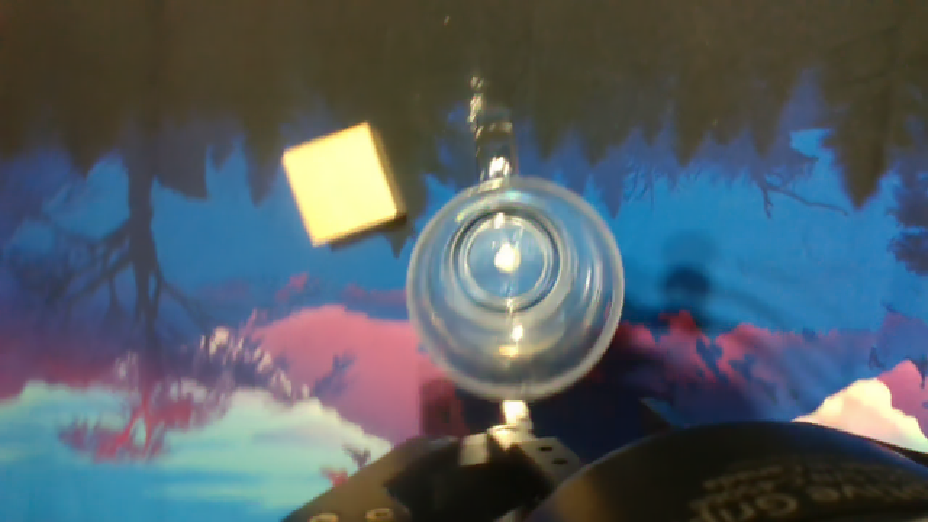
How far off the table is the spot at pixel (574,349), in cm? Its height is 12.2 cm.
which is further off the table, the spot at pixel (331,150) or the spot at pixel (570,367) It's the spot at pixel (570,367).
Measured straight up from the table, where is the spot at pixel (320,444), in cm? It's 0.0 cm up.
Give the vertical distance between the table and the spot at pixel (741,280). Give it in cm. Its height is 0.0 cm.
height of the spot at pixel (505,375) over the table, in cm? It's 12.0 cm up.
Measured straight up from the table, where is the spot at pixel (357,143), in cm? It's 4.7 cm up.
